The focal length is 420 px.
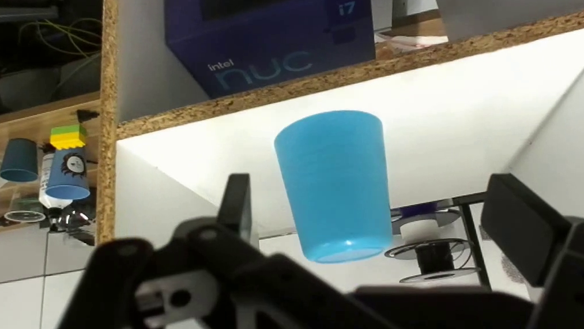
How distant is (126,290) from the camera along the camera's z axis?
0.09 metres

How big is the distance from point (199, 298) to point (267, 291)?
30mm

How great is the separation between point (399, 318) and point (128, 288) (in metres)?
0.06

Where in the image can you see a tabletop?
[36,123]

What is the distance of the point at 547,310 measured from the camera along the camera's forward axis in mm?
78

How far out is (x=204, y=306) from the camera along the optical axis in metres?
0.11

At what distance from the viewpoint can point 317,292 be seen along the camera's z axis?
8.4 cm

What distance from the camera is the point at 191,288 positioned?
0.10m

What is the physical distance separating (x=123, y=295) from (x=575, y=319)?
88mm

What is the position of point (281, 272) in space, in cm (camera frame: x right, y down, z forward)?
(-0.2, 2.3, 9.0)

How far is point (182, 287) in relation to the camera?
0.10 meters

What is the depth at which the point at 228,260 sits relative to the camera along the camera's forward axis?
102 mm

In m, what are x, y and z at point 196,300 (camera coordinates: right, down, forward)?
(-0.024, 0.035, 0.107)

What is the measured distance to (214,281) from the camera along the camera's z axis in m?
0.11

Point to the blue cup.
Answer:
[336,182]

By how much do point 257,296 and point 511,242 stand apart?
96 millimetres
